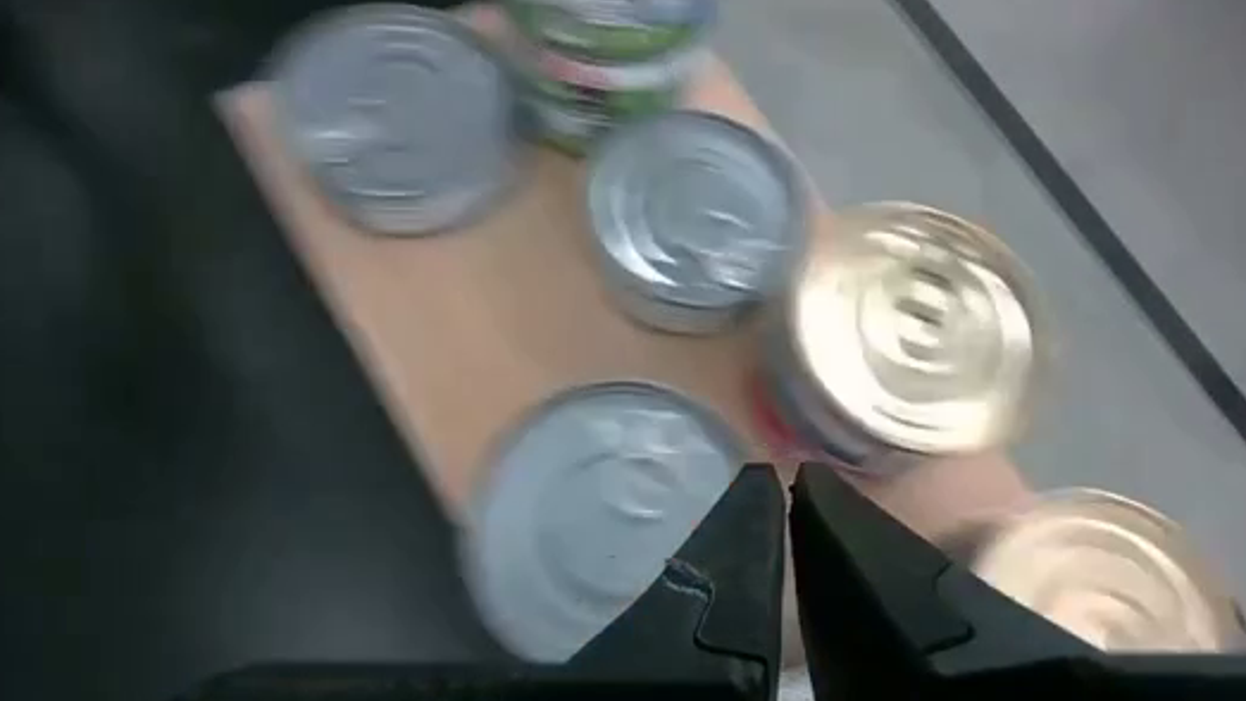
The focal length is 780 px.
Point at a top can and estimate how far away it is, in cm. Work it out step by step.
Position in the image: (916, 313)
Endpoints: (798, 281), (1039, 377)
Apparent span = √((1039 − 798)² + (377 − 281)²) = 259 px
Real span ≈ 8.6 cm
Depth = focal length × real span / apparent span = 780 × 8.6 / 259 = 25.9 cm
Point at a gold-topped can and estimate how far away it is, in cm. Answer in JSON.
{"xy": [1092, 559], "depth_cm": 22.4}
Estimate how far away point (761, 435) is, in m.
0.30
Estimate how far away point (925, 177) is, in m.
1.53
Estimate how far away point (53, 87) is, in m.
0.45
